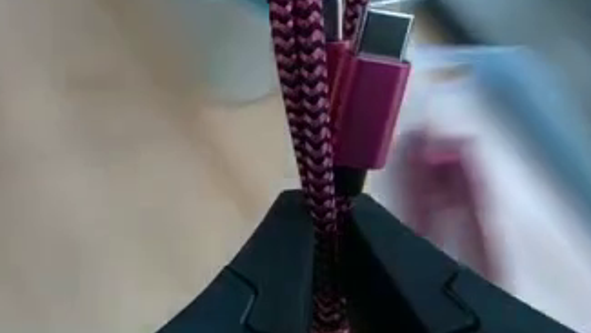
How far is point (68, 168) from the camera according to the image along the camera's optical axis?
284mm

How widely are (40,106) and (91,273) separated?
0.092 metres

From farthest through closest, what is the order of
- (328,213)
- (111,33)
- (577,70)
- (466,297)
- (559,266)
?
(577,70) > (559,266) > (111,33) > (328,213) > (466,297)

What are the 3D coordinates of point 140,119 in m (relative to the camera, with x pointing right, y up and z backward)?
(-0.083, 0.026, -0.315)

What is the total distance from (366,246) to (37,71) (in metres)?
0.267

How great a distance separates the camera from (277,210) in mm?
100

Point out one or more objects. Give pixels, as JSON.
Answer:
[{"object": "pink braided cable", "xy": [315, 37]}]

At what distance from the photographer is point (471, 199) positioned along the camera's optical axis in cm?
38.5

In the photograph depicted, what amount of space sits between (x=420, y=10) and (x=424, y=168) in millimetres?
156

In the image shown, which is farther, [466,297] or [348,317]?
[348,317]

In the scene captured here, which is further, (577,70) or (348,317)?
(577,70)

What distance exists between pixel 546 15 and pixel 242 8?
93.57 inches

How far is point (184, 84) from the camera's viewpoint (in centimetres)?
34.0

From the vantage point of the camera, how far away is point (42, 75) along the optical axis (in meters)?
0.304

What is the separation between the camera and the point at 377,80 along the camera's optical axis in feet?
0.295

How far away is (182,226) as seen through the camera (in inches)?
11.55

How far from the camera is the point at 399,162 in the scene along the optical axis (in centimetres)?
37.6

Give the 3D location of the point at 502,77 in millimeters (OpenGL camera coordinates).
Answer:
(140, 61, -400)
